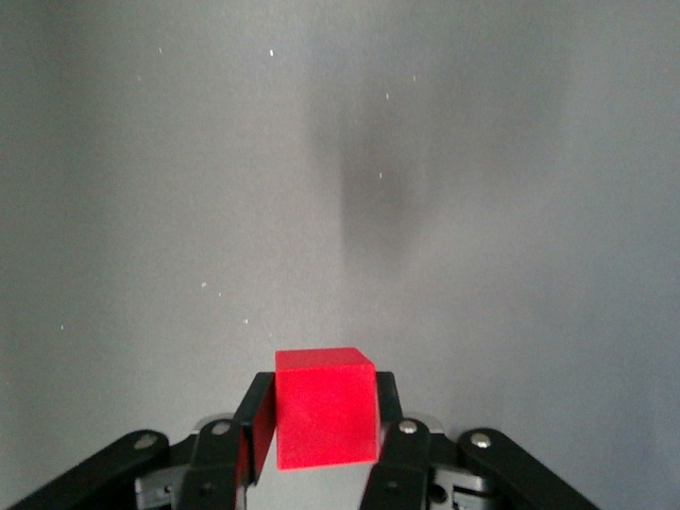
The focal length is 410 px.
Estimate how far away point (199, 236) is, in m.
0.256
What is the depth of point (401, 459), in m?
0.102
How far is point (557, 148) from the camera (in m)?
0.236
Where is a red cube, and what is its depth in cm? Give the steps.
Pixel: (326, 393)
Edge pixels: (323, 348), (329, 465)
Size in the image = sqrt((329 - 323)^2 + (465 - 348)^2) = 117 px
Physical size ≈ 4.2 cm
Distance from the camera = focal length * physical size / size in the image = 410 * 4.2 / 117 = 14.7 cm
